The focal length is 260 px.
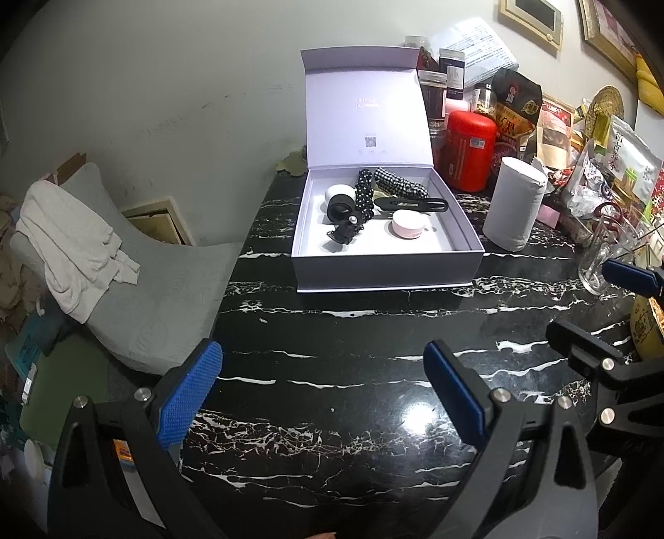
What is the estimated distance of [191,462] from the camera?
16.8 centimetres

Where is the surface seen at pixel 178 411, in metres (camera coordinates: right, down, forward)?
(-0.051, 0.051, 0.068)

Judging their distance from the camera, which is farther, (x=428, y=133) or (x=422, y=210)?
(x=428, y=133)

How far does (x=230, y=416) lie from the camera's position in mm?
207

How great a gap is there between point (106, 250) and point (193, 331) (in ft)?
1.310

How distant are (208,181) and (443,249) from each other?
2.308 feet

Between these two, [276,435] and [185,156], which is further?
[185,156]

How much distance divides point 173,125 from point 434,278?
777mm

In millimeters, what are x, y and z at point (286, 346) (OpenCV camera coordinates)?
(-39, 85, 259)

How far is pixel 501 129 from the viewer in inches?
13.97

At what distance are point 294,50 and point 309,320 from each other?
59.8cm

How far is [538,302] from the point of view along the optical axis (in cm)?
25.1

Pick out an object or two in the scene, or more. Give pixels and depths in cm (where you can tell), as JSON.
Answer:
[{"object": "white paper roll", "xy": [515, 207], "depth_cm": 27.6}, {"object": "pink round case", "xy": [407, 224], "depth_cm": 34.5}, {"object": "black flat hair clip", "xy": [410, 203], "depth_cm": 36.4}, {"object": "black-and-white jar", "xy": [340, 203], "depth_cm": 36.1}, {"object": "black marble table", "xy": [353, 339], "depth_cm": 25.8}, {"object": "draped cloth", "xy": [70, 245]}]

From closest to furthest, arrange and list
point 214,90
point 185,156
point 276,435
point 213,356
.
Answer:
point 213,356 → point 276,435 → point 214,90 → point 185,156

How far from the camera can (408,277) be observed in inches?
11.14

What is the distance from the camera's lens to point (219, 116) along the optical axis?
22.41 inches

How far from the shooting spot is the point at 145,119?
1.794 ft

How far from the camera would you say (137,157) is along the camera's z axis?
640mm
